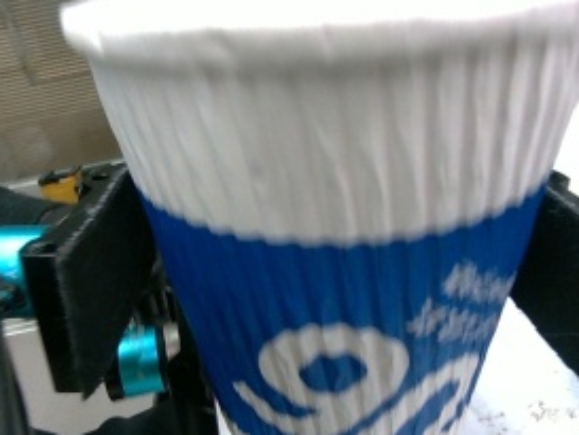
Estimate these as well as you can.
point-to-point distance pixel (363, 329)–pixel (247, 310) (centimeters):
2
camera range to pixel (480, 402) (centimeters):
25
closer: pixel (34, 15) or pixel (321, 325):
pixel (321, 325)
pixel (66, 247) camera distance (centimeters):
7
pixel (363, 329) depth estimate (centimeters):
7
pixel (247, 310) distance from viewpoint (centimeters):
7
